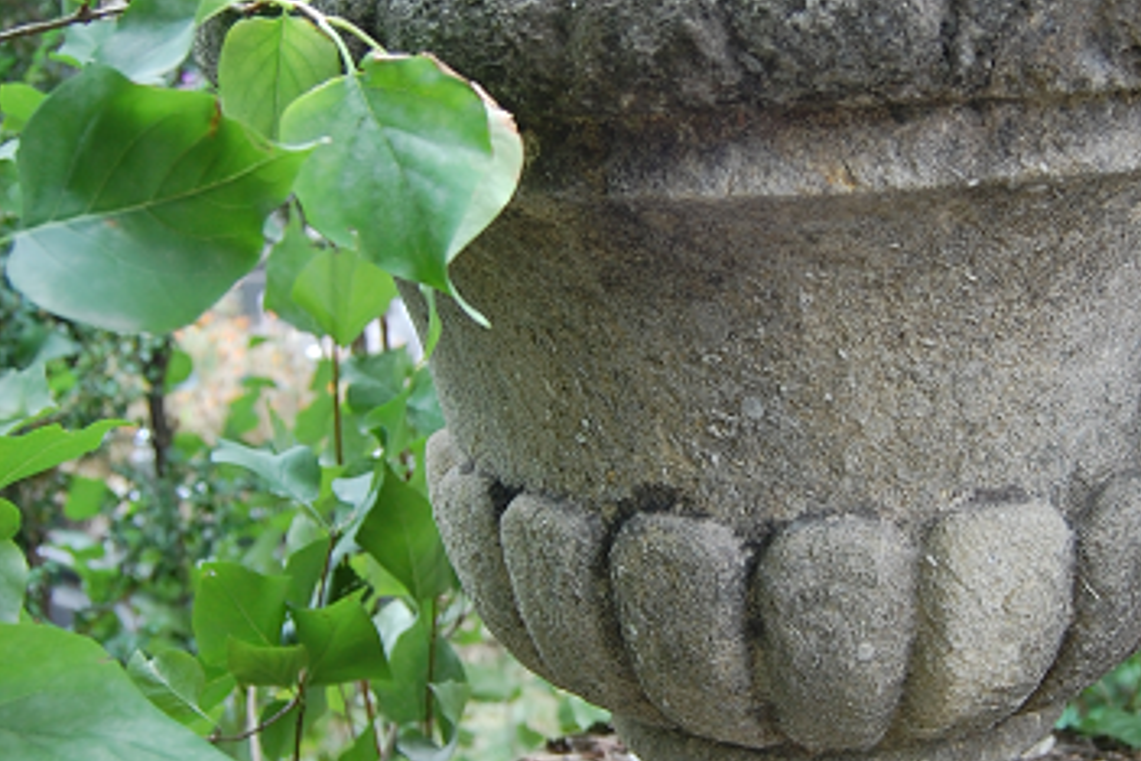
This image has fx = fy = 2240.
At what distance from the camera does the stone urn at [846, 297] appear? (in meters) A rough figure will do.
0.78 metres
Determine whether pixel [590, 372] or pixel [326, 629] is closer to the camera.
pixel [590, 372]
I'm wondering how far the green leaf at [138, 203] is from the stone urn at [846, 297]. (in meters) A rough figure will do.
0.24 metres
From this vantage point, how far off is the green leaf at [138, 203]? (in meters) A rough figure will do.
0.66 metres
Quick one: depth of pixel [1106, 151]? (in meters) A rough figure will do.
0.75 metres
What's the z-distance of pixel [882, 82] from the camera? (in meters) A rough figure will do.
0.70 metres
